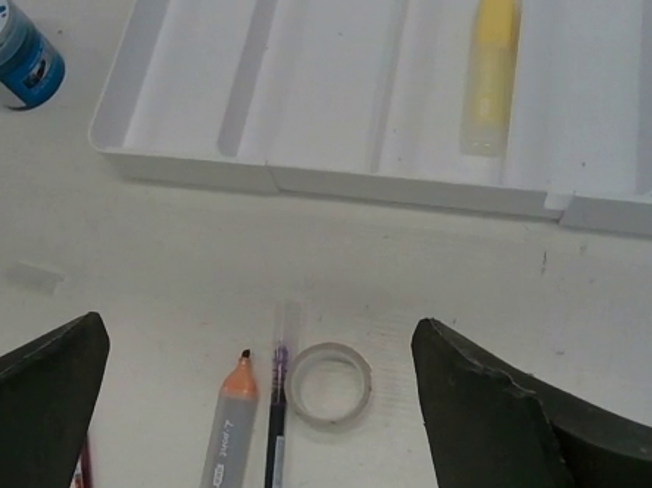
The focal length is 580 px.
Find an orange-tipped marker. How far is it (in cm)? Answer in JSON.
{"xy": [228, 449], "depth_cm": 34.3}
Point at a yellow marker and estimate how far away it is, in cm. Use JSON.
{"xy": [486, 112], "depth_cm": 36.9}
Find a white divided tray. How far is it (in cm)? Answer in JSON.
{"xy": [293, 53], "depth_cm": 43.3}
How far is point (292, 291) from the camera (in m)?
0.38
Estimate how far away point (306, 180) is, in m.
0.37
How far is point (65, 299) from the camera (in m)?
0.41
